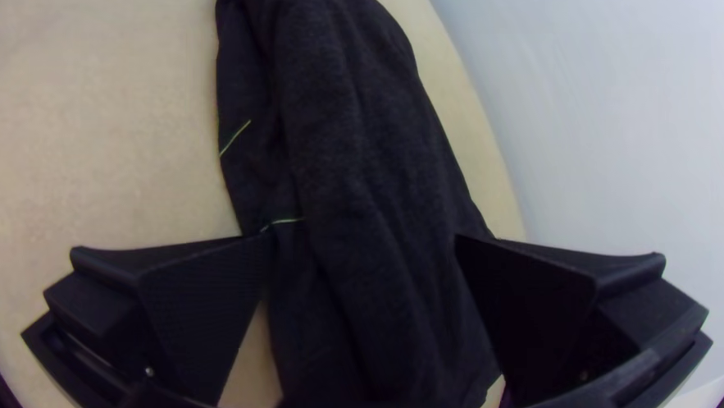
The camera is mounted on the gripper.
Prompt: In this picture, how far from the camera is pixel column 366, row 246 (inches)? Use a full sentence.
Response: Pixel column 366, row 246 is at a depth of 4.5 inches.

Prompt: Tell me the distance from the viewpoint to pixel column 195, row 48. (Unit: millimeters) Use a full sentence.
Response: The estimated depth of pixel column 195, row 48 from the camera is 111 millimeters.

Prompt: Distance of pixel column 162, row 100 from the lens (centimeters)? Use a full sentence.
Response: The range from the camera to pixel column 162, row 100 is 9.9 centimeters.

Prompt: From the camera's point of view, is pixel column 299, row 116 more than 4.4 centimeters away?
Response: yes

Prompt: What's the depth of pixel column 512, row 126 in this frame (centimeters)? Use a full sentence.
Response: Pixel column 512, row 126 sits 38.0 centimeters from the camera.

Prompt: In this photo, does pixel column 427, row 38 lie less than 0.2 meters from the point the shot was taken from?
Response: no

